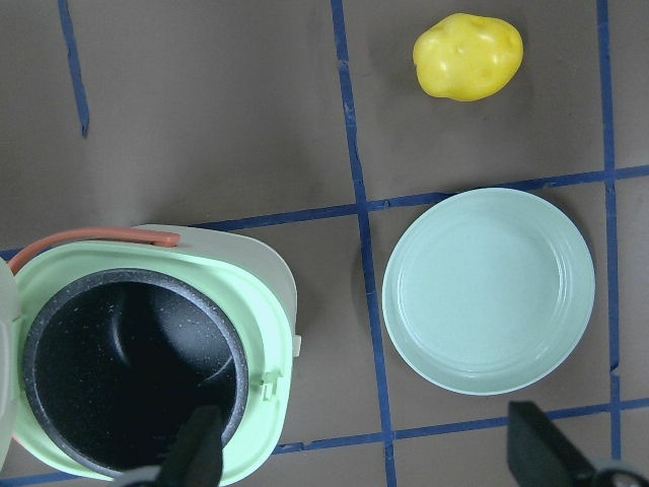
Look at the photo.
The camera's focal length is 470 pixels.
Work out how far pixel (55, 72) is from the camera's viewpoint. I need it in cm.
Approx. 42.8 cm.
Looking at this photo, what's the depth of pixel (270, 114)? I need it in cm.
Approx. 43.6 cm.
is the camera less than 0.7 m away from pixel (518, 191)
Yes.
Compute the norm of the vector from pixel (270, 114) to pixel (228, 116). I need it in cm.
Approx. 3.9 cm.
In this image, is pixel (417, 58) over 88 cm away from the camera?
No.
